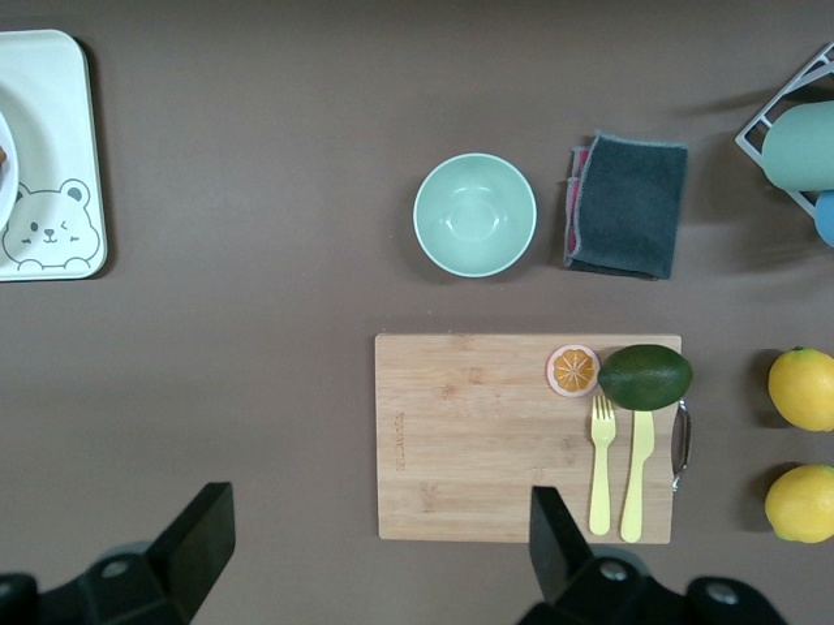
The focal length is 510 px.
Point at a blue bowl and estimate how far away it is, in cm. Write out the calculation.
Pixel: (476, 202)
Opposite edges: (413, 215), (536, 215)
Size in pixels = 536 − 413 = 123 px
Actual size ≈ 12.3 cm
Distance from the camera = focal length × actual size ÷ size in pixels = 510 × 12.3 ÷ 123 = 51.0 cm
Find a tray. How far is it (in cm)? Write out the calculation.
Pixel: (54, 240)
Opposite edges: (53, 30), (53, 279)
Size in pixels = 279 − 30 = 249 px
Actual size ≈ 27.4 cm
Distance from the camera = focal length × actual size ÷ size in pixels = 510 × 27.4 ÷ 249 = 56.1 cm
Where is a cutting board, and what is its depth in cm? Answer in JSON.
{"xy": [476, 429], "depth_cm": 56.3}
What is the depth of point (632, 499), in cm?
55.9
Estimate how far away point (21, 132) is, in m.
0.567
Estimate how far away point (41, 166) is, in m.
0.570
